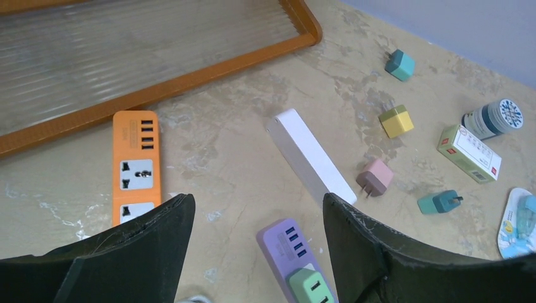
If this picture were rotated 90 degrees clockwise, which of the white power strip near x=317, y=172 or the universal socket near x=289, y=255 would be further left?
the universal socket

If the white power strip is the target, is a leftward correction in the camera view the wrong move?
yes

